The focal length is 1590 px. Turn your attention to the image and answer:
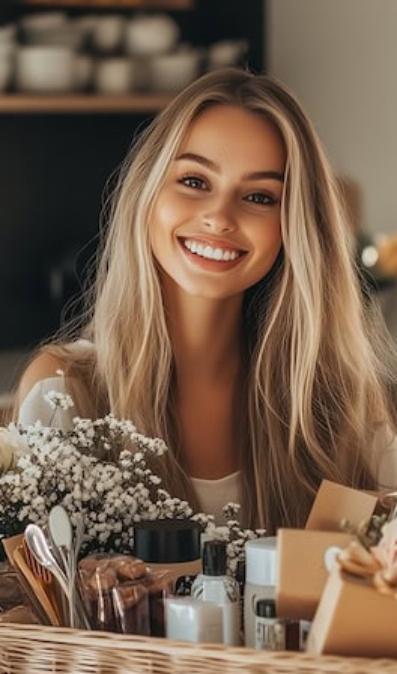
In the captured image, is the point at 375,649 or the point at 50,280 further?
the point at 50,280

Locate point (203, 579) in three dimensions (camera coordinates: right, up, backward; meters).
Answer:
(0.00, -0.17, -1.10)

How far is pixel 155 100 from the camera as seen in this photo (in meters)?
4.00

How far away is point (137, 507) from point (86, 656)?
0.26 m

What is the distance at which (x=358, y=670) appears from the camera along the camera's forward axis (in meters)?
0.97

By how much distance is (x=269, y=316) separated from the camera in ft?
5.88

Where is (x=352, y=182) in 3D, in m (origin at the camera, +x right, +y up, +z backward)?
(0.39, 0.39, -3.99)

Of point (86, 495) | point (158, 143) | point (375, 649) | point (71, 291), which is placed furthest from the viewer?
point (71, 291)

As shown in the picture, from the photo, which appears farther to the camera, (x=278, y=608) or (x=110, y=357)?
(x=110, y=357)

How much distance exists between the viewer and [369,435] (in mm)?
1821

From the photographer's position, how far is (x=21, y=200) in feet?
13.9

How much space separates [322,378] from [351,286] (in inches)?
4.4

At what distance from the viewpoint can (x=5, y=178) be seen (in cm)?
420

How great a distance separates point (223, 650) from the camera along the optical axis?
100cm

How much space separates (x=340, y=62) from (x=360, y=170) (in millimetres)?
283

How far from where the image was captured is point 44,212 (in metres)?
4.27

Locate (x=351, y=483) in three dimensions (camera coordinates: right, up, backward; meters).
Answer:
(0.17, -0.17, -1.79)

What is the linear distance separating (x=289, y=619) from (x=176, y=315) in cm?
79

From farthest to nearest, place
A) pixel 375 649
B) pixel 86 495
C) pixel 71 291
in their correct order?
pixel 71 291 > pixel 86 495 > pixel 375 649

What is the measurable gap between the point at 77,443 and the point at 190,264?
1.22ft

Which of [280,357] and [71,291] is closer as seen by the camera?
[280,357]

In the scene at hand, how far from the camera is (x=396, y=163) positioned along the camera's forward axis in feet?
13.0

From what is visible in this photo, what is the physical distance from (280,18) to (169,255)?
263cm
